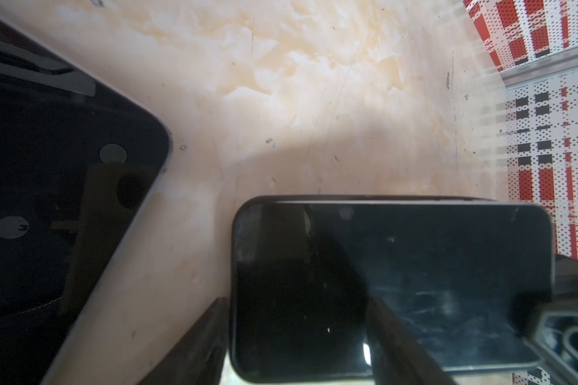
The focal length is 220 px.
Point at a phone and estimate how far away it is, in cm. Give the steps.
Pixel: (452, 258)
Edge pixels: (232, 289), (551, 289)
Apparent span = 551 - 232 = 319 px
True span ≈ 14.7 cm
Distance = focal length * true span / apparent span = 220 * 14.7 / 319 = 10.1 cm
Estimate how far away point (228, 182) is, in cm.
10.2
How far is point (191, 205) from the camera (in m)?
0.092
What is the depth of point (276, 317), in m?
0.094
